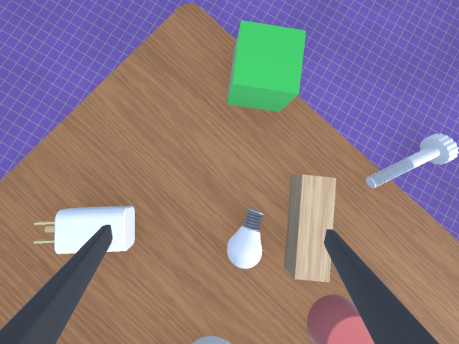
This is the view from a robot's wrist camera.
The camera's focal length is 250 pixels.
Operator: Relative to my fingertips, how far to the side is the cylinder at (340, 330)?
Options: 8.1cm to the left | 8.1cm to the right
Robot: 8.1cm to the right
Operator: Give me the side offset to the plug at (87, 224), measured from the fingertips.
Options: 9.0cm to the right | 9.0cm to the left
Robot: 9.0cm to the left
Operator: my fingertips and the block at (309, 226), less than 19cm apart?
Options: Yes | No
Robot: Yes
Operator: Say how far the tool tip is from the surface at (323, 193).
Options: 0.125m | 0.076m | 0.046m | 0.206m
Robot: 0.125m
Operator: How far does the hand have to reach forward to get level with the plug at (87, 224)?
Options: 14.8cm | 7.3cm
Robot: 7.3cm
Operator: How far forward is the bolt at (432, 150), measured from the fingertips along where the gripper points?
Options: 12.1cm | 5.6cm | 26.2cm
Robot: 12.1cm
